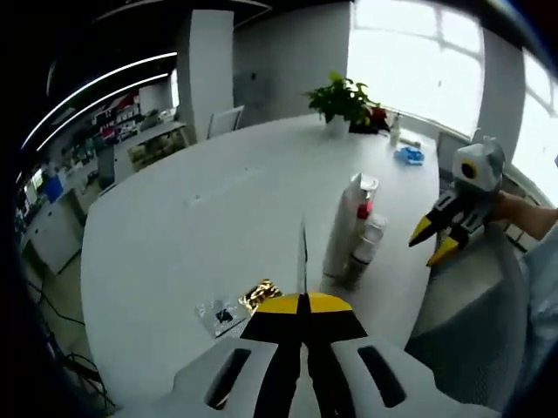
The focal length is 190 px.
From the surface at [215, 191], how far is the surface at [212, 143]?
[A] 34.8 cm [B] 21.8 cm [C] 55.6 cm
C

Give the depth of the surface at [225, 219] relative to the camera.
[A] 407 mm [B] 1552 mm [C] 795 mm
A

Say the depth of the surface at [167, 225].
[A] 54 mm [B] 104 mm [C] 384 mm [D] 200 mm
C

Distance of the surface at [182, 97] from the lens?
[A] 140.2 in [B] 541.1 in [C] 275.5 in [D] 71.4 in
D

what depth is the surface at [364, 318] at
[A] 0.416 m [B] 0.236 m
B

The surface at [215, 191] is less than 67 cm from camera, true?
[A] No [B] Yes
B

